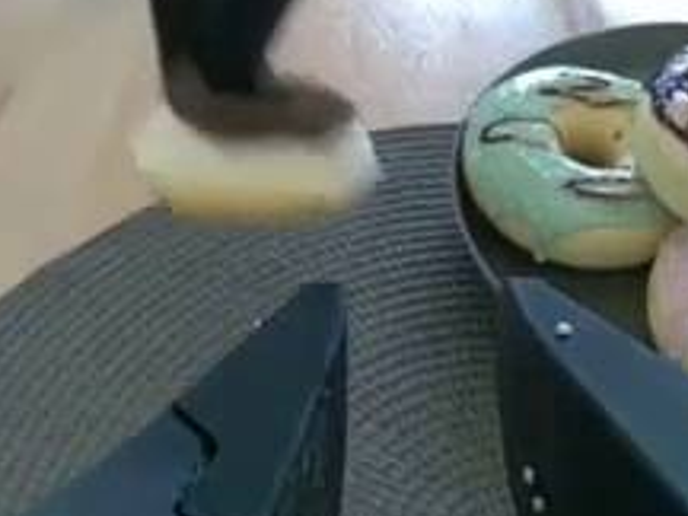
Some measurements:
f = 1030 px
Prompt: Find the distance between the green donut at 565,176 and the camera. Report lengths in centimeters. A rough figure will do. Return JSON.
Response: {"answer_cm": 33}

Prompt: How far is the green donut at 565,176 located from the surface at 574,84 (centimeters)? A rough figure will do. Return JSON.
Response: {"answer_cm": 5}

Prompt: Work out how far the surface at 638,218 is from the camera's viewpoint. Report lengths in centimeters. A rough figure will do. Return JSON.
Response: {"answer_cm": 32}

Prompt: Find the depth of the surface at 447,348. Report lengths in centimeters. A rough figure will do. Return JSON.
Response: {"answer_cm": 33}

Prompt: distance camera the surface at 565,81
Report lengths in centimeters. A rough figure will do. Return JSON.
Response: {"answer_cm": 36}

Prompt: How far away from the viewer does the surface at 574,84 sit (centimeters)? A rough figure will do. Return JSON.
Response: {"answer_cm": 36}

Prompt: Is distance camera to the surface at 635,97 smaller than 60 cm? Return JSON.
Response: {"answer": true}

